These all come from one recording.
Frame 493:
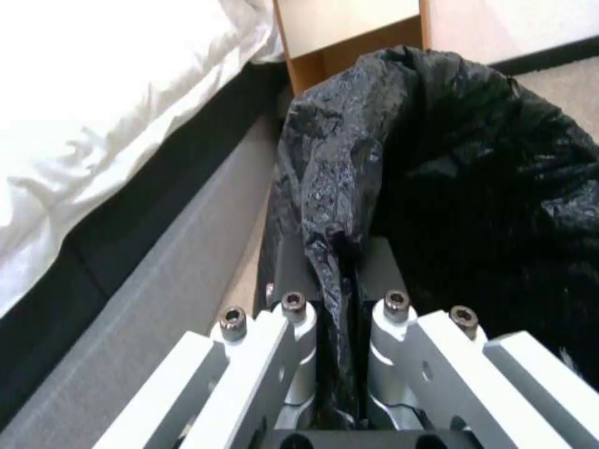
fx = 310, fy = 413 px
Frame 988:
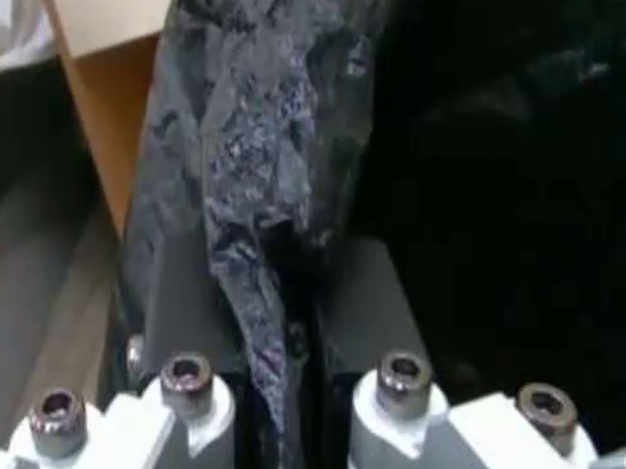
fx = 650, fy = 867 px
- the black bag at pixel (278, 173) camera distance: 108 millimetres
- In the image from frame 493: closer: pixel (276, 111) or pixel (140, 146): pixel (140, 146)
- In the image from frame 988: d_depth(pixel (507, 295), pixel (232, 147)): 120 millimetres
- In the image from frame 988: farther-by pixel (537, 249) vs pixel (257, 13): 105 millimetres
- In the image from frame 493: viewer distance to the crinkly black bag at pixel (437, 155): 179 millimetres
